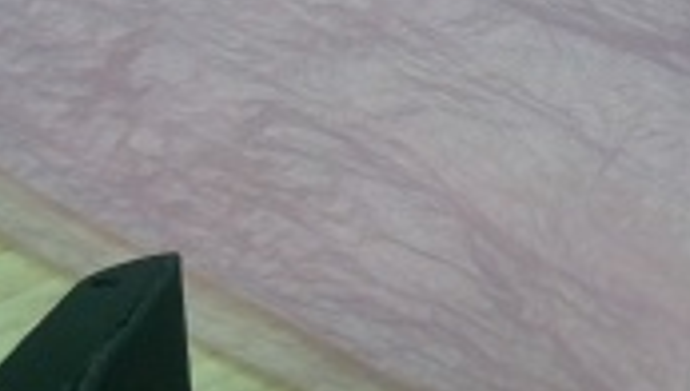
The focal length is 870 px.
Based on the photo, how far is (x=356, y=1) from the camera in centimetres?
23.8

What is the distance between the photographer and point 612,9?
0.239 metres

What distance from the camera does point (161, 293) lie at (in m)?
0.096

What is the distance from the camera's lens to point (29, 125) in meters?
0.211

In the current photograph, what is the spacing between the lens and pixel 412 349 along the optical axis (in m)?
0.177

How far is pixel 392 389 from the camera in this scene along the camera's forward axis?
0.171 metres

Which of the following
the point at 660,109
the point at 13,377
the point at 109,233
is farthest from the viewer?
the point at 660,109

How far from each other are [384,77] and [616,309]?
0.082m

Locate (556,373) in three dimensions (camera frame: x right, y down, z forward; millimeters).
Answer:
(43, 36, 172)

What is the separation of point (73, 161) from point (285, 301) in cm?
6.2

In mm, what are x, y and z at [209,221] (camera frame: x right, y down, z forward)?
(-30, 6, 197)

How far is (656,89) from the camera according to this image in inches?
8.78

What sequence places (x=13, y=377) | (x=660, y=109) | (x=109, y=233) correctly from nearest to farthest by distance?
(x=13, y=377)
(x=109, y=233)
(x=660, y=109)

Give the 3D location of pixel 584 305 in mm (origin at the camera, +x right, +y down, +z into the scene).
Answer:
(52, 24, 184)

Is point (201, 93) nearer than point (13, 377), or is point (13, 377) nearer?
point (13, 377)

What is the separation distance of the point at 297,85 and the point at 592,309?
0.298ft

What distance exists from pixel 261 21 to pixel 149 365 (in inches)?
6.11

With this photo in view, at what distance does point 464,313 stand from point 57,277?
0.087 meters

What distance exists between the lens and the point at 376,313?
18.3 centimetres

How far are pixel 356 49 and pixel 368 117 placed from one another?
0.022 metres

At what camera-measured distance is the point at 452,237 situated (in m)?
0.195

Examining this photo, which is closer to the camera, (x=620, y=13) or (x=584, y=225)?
(x=584, y=225)
